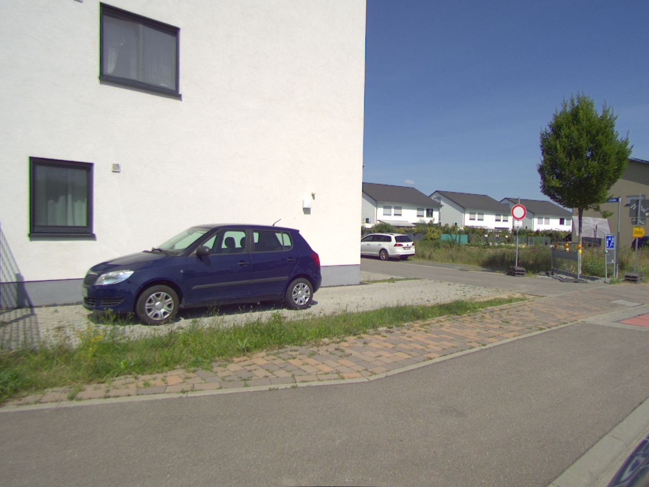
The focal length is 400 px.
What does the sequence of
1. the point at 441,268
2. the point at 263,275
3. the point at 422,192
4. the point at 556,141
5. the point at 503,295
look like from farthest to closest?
the point at 422,192 > the point at 441,268 > the point at 556,141 > the point at 503,295 > the point at 263,275

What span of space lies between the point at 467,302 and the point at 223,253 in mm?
4872

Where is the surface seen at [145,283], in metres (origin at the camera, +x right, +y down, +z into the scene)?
(-2.51, 0.54, 5.72)

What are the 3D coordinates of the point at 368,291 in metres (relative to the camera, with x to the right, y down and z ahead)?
(1.06, 1.12, 9.71)

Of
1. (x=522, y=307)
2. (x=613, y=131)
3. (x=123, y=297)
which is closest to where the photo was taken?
(x=123, y=297)

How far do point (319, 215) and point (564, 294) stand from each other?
21.6ft

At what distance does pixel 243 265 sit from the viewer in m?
6.59

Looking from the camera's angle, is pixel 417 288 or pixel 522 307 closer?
pixel 522 307

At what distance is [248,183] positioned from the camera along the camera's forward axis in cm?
936

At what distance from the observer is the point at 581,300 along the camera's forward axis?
9.38 metres

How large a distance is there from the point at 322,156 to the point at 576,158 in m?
9.62

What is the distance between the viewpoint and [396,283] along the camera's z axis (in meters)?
11.4

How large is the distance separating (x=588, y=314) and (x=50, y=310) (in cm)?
991

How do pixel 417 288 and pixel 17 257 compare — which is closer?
pixel 17 257

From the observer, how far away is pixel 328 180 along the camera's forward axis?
10.7 metres

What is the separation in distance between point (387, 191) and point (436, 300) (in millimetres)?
56360

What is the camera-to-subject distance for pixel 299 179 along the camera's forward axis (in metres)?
10.2

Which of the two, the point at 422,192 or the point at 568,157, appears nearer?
the point at 568,157

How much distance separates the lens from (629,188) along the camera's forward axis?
123 feet

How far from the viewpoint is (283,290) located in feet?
23.3

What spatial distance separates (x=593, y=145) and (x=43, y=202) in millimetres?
15732

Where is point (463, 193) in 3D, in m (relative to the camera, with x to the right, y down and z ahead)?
(26.40, -9.09, 75.81)

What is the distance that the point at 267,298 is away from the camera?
6.96m
